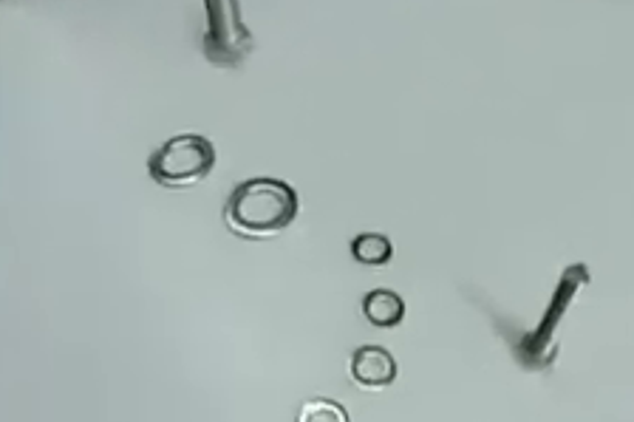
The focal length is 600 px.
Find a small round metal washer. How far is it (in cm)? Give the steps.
Position in the image: (264, 202)
Opposite edges: (225, 208), (295, 208)
Size in pixels = 295 - 225 = 70 px
Physical size: about 3.5 cm
Distance from the camera = focal length * physical size / size in pixels = 600 * 3.5 / 70 = 30.0 cm
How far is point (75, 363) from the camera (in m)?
0.248
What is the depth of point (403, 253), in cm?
27.0
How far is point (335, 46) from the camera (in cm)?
38.0
